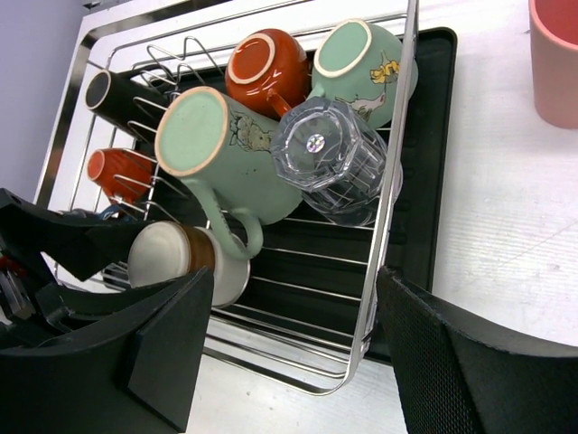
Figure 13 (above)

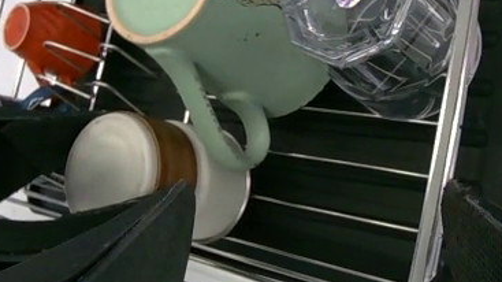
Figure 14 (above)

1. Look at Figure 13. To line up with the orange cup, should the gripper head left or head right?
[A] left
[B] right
A
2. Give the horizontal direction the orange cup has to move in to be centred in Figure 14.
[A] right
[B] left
A
